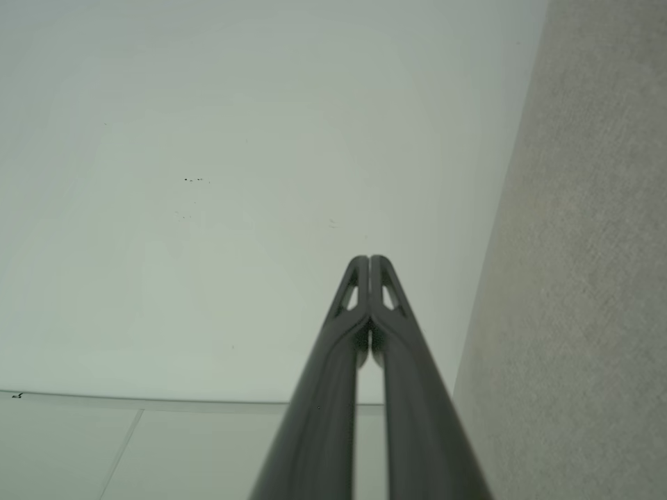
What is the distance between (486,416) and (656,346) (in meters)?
0.300

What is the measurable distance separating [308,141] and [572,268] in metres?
0.460

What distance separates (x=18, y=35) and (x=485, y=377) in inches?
33.39

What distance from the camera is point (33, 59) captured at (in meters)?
0.556

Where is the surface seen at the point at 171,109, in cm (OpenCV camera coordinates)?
(-26.7, -23.4, 58.1)

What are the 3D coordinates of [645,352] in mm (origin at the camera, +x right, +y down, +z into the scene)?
(160, 53, 156)

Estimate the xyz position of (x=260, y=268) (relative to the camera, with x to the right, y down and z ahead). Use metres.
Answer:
(-0.160, 0.040, 0.765)

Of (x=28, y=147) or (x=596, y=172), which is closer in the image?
(x=596, y=172)

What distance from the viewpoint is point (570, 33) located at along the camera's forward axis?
22.4 centimetres

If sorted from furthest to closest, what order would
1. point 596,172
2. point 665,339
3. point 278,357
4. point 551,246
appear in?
point 278,357 > point 551,246 > point 596,172 > point 665,339

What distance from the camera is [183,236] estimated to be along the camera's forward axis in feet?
2.415

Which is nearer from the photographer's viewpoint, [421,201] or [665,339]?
[665,339]

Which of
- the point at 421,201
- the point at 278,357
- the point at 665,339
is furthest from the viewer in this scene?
the point at 278,357

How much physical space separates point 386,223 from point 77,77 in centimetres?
57.2

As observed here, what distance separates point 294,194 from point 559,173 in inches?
18.70

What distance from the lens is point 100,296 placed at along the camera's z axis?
0.878 meters

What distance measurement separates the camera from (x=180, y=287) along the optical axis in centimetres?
82.7

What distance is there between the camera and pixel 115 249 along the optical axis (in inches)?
30.78

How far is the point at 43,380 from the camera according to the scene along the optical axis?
1.035 meters

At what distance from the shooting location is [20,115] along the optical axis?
2.025 feet

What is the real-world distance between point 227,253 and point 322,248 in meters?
0.209

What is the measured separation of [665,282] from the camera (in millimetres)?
144

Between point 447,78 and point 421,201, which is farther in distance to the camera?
point 421,201
